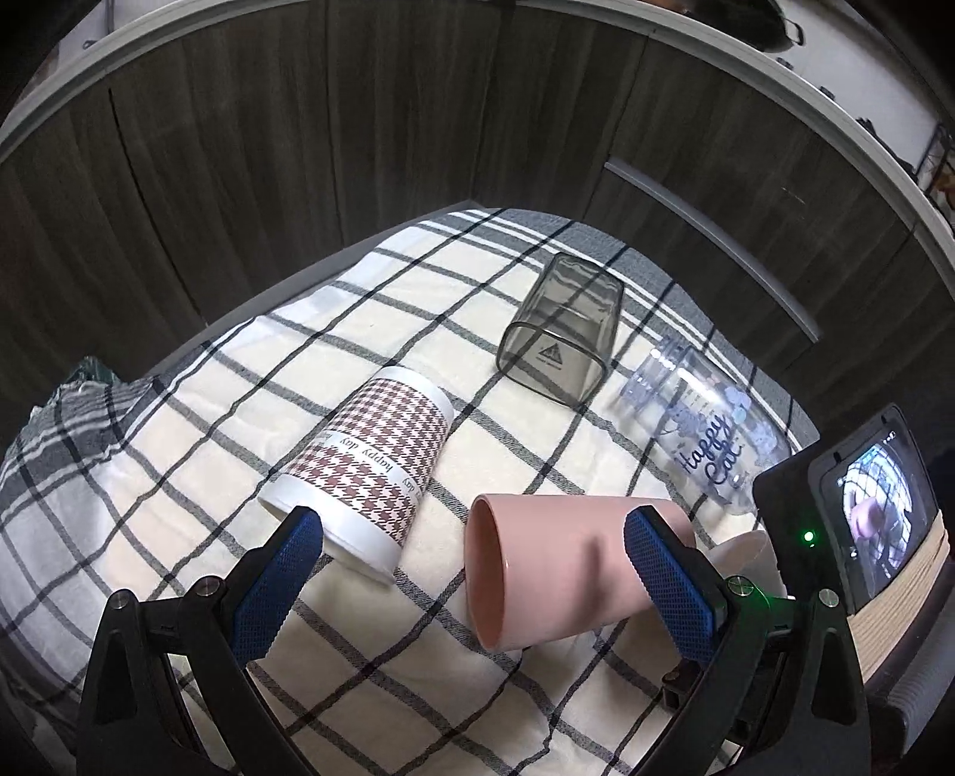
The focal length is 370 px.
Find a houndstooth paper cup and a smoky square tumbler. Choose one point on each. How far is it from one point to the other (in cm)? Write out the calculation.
Houndstooth paper cup: at (370, 472), depth ≈ 14.5 cm
Smoky square tumbler: at (561, 335), depth ≈ 19.9 cm
Offset across the image ≈ 11.3 cm
Depth offset = 19.9 − 14.5 = 5.4 cm
Distance = √(offset across the image² + depth offset²) = √(11.3² + 5.4²) = 12.5 cm
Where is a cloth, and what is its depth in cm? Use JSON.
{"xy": [209, 430], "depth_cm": 20.0}
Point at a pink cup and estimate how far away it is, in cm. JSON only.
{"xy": [555, 573], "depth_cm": 12.7}
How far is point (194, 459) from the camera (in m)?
0.189
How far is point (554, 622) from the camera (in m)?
0.127
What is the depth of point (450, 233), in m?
0.322
